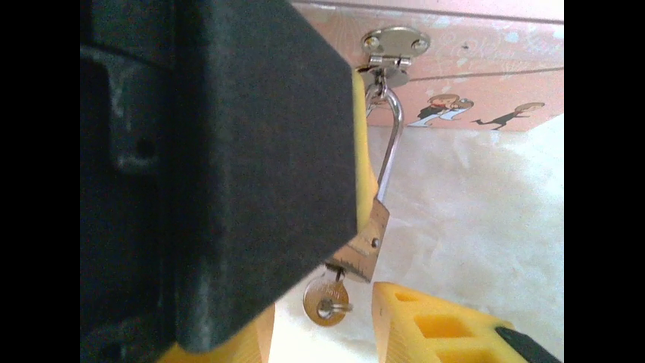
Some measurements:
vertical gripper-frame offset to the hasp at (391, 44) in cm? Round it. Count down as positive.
-7
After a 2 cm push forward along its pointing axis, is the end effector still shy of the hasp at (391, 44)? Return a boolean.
True
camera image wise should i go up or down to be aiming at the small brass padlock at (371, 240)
up
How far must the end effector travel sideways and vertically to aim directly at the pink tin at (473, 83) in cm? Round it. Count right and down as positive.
(6, -6)
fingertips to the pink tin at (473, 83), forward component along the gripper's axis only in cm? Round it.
6
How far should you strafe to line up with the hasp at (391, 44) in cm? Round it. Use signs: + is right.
2
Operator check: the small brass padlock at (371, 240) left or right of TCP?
right
